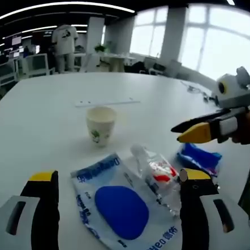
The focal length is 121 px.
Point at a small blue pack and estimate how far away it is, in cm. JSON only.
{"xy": [200, 157], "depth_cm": 24.5}
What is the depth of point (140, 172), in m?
0.236
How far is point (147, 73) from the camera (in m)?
2.389
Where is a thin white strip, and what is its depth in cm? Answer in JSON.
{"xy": [106, 102], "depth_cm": 50.1}
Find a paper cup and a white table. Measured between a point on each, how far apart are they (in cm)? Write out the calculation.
Paper cup: pixel (101, 125), depth ~ 24.6 cm
White table: pixel (36, 128), depth ~ 30.9 cm
Difference in the image plane ~ 21.4 cm
Depth difference = 30.9 - 24.6 = 6.3 cm
Distance = sqrt(difference in the image plane**2 + depth difference**2) = sqrt(21.4**2 + 6.3**2) = 22.3 cm
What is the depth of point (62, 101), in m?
0.466
